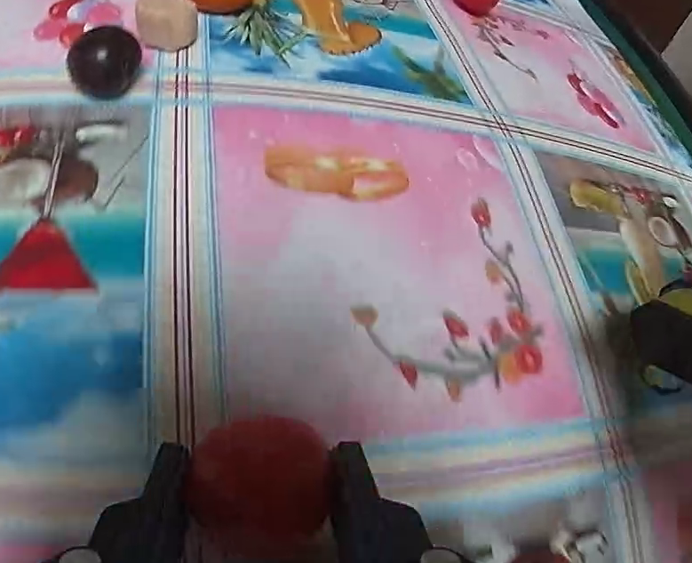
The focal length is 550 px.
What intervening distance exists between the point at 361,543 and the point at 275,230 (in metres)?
0.106

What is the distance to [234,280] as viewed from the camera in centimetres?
15.3

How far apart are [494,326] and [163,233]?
108mm

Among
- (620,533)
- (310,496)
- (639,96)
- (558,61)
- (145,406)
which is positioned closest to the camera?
(310,496)

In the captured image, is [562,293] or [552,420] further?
[562,293]

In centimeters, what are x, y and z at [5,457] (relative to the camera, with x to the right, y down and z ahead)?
(-8.1, 4.2, 10.7)

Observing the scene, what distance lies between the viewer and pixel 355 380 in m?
0.149

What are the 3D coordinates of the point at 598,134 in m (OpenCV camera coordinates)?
(0.141, -0.081, 0.271)

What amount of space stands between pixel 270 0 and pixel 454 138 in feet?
0.372

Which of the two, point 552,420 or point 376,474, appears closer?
point 376,474

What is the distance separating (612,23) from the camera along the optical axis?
405 millimetres

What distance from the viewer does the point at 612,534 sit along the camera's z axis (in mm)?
149

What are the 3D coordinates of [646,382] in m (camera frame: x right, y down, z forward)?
(0.119, 0.037, 0.188)

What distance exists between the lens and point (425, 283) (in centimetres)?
17.5

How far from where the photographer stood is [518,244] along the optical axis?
200mm

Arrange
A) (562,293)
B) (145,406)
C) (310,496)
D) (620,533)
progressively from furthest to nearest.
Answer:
1. (562,293)
2. (620,533)
3. (145,406)
4. (310,496)

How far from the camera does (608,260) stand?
0.216 meters

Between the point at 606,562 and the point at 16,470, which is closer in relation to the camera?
the point at 16,470

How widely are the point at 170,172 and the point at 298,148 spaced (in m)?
0.047

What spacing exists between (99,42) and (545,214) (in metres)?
0.182

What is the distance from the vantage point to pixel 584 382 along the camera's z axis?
17.7cm

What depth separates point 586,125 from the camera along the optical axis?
0.891ft

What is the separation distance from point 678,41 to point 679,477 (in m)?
1.589
